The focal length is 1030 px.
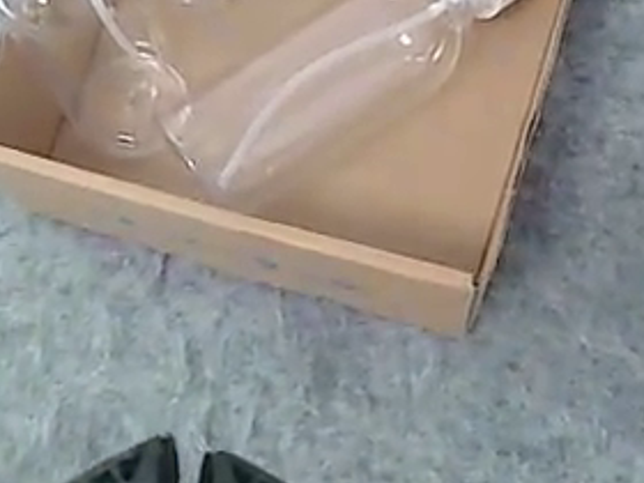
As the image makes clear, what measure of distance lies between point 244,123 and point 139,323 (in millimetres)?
76

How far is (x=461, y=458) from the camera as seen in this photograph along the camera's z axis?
31.0cm

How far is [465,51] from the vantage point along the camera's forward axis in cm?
35.0

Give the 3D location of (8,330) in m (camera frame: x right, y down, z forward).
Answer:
(-0.105, 0.029, 0.339)

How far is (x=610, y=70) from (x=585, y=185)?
40 millimetres

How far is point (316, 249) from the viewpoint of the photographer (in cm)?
28.5

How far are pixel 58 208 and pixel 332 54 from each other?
105 mm

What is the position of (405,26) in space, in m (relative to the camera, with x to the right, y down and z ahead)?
(0.028, -0.071, 0.353)

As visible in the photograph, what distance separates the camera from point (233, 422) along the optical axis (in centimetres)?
32.0

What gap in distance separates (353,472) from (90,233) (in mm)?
119

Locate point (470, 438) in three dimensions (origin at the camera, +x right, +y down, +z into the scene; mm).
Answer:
(44, 59, 311)

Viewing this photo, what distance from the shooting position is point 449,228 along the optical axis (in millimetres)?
332

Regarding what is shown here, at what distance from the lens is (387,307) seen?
31.5cm

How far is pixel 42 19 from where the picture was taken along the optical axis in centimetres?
28.9

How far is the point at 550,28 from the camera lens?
0.347 metres

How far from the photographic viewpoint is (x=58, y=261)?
345 millimetres

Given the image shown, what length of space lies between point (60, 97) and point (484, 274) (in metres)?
0.147

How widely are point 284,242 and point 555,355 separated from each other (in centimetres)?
9.3
